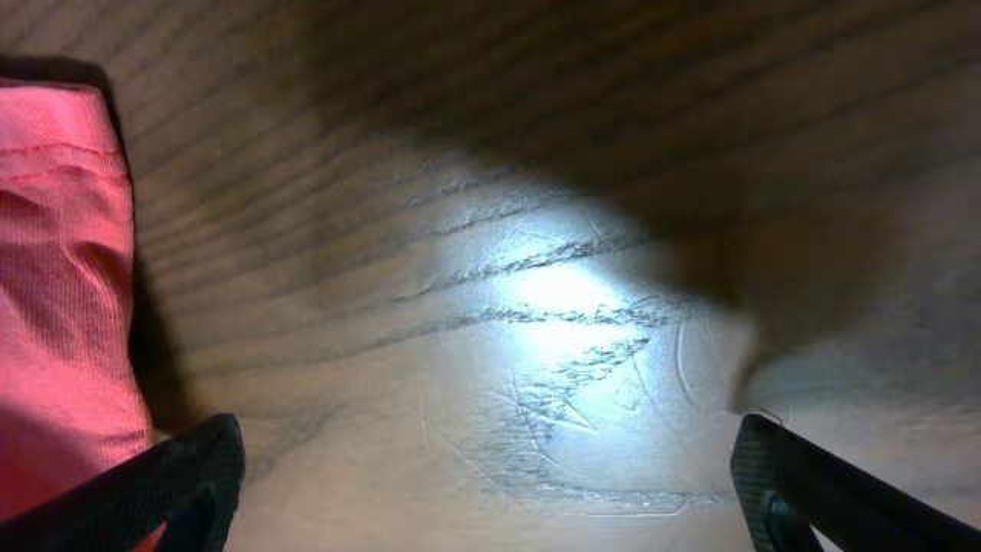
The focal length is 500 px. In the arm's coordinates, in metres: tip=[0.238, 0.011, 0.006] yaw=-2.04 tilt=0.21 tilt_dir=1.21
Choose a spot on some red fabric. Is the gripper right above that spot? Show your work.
Red fabric: at (72, 411)
Spot straight below the gripper: (505, 384)
Offset right in the picture ≈ -0.107 m
Offset up in the picture ≈ -0.013 m
Picture right, in the arm's axes = (cos(yaw), sin(yaw)) = (cos(-2.04), sin(-2.04)) = (-0.452, -0.892)
Picture up, in the arm's axes = (-sin(yaw), cos(yaw)) = (0.892, -0.452)
Move = offset right × picture right + offset up × picture up = -0.107 × (-0.452, -0.892) + (-0.013) × (0.892, -0.452) = (0.037, 0.101) m
Goal = tip + move = (0.238, 0.011) + (0.037, 0.101) = (0.275, 0.112) m
Distance to move = √(0.037² + 0.101²) = 0.108 m
Lined up (within 0.02 m)? 0.108 ≥ 0.02, so no
